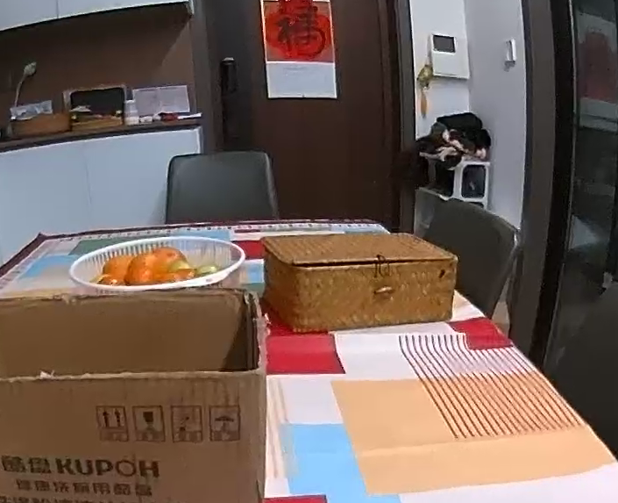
Of the surface at (x=507, y=77) and the surface at (x=229, y=318), which sits deeper in the scene?
The surface at (x=507, y=77).

Of the surface at (x=186, y=359) and the surface at (x=152, y=178), which sits deeper in the scene?
The surface at (x=152, y=178).

Of the surface at (x=569, y=40) and the surface at (x=484, y=250), which sits deeper in the scene?
The surface at (x=569, y=40).

Find the depth of the surface at (x=188, y=247).
About 35.3 in.

Distance between the surface at (x=186, y=359) and the surface at (x=507, y=77) please
About 82.5 in.

